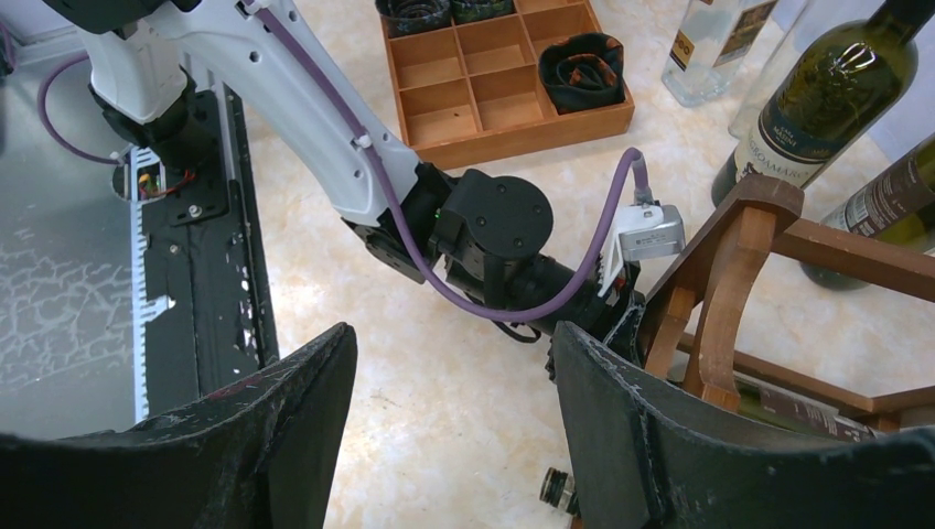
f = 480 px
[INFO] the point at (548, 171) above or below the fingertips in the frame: above
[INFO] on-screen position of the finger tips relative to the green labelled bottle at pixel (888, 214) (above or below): below
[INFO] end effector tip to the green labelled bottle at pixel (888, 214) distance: 412 mm
